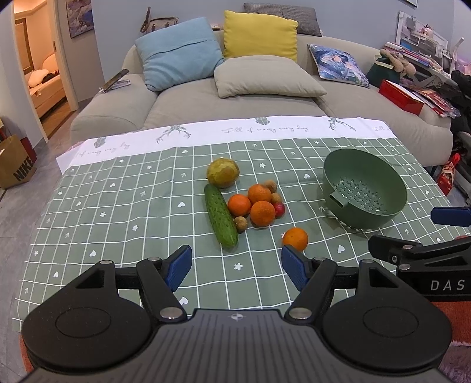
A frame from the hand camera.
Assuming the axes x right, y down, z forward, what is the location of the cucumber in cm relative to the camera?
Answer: (-2.5, 4.1, 37.4)
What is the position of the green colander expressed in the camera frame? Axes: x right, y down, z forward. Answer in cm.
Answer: (30.9, -1.0, 46.0)
